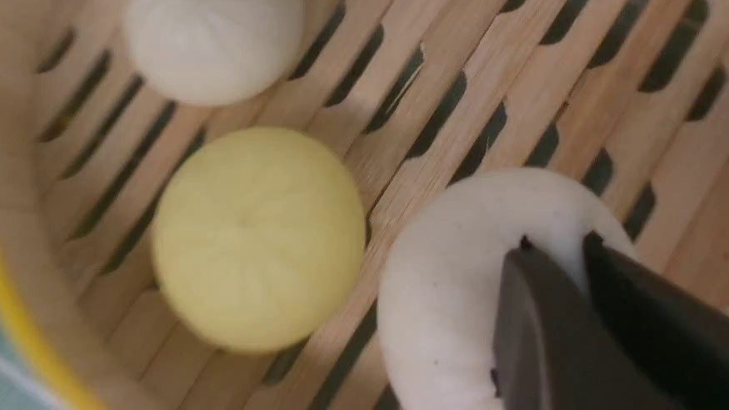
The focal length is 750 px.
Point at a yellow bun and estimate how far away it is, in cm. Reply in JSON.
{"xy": [259, 240], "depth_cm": 20.4}
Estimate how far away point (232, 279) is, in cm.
20.5
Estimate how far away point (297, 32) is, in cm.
23.6
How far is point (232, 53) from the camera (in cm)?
22.5
